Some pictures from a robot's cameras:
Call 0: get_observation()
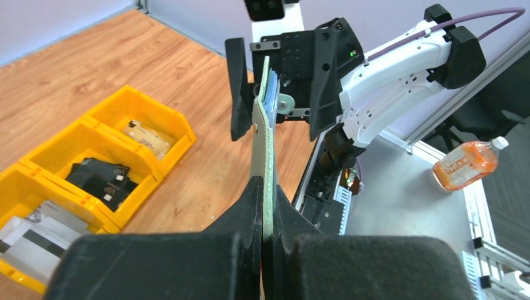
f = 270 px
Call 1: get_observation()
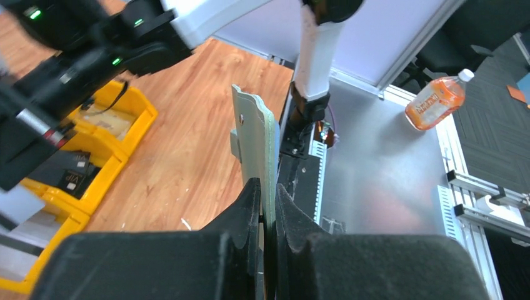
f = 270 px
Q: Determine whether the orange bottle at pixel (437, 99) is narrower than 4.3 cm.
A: No
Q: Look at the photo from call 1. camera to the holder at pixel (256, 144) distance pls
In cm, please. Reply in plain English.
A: The distance between the camera and the holder at pixel (256, 144) comes out to 11.1 cm.
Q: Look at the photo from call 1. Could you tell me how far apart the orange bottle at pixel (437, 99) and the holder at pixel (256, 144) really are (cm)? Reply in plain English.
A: From the orange bottle at pixel (437, 99) to the holder at pixel (256, 144) it is 81.5 cm.
